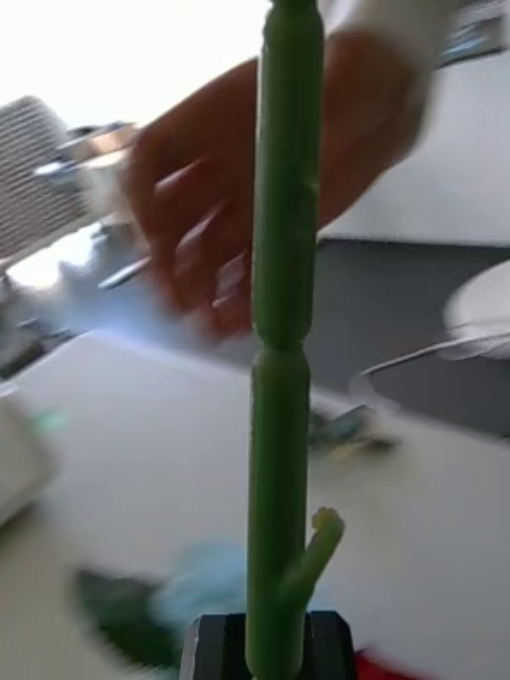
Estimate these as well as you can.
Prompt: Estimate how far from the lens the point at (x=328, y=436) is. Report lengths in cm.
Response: The camera is 66.7 centimeters from the point at (x=328, y=436).

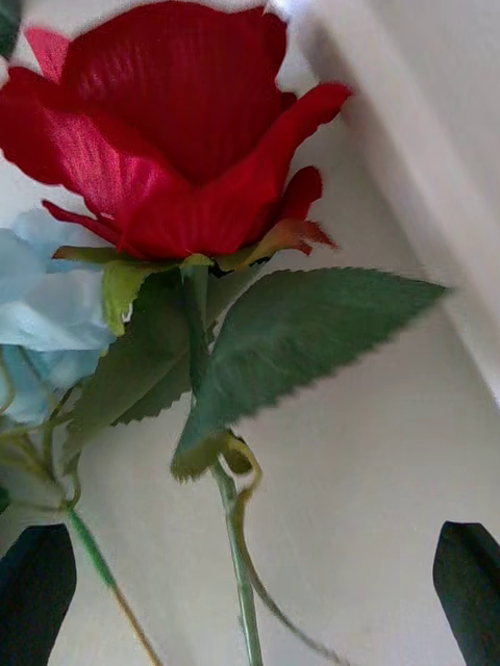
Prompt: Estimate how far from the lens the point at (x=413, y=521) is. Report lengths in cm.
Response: The camera is 15.0 centimeters from the point at (x=413, y=521).

